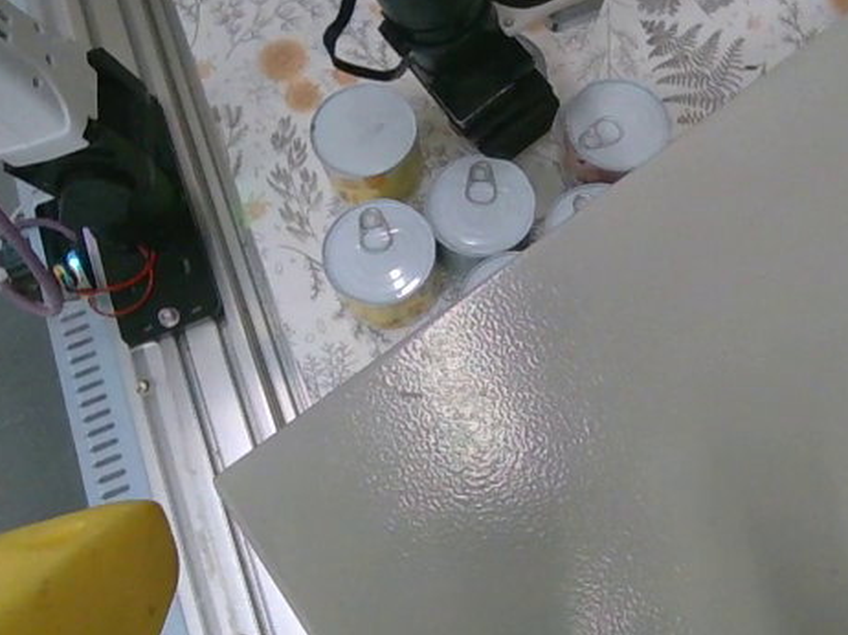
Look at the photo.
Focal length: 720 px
**If the yellow can at (366,149) were packed so it is in the same image column as the pink-labelled can at (615,125), would that mean pushing it left?
1) yes 2) no**
2)

**After a horizontal flip of this frame, like a selfie preview, where would the pink-labelled can at (615,125) appear: left or right?
1) left 2) right**
1)

